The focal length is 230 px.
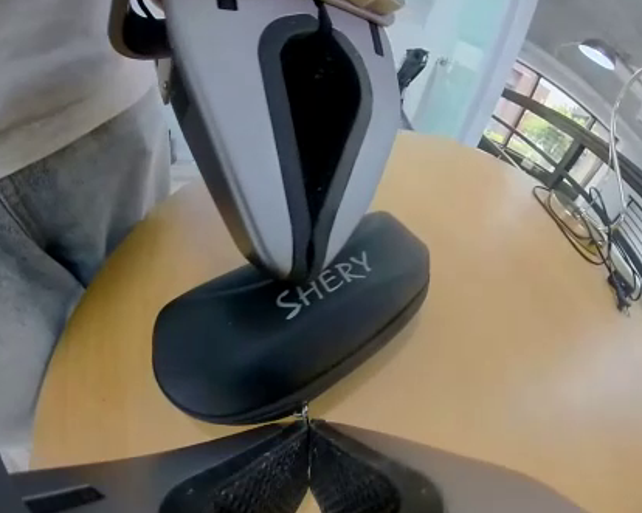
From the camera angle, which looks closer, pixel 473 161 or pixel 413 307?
pixel 413 307

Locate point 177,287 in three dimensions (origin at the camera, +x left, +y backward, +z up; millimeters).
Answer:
(105, -155, -19)

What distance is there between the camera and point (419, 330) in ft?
0.495

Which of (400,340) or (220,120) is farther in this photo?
(400,340)

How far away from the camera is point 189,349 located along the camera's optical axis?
3.18 inches

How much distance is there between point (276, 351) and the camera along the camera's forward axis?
0.080m

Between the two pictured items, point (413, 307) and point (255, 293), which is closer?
point (255, 293)

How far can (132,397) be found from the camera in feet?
0.322

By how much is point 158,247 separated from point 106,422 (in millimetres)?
143

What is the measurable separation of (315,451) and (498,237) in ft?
0.963

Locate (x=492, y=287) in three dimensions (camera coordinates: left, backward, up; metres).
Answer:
(-0.158, -0.191, -0.022)

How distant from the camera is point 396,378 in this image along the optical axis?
126 mm

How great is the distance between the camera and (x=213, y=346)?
8.0 centimetres

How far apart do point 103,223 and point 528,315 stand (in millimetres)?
398

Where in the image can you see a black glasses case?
[292, 316]

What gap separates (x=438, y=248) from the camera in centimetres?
21.4

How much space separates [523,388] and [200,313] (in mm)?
217

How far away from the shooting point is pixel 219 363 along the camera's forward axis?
7.7 centimetres
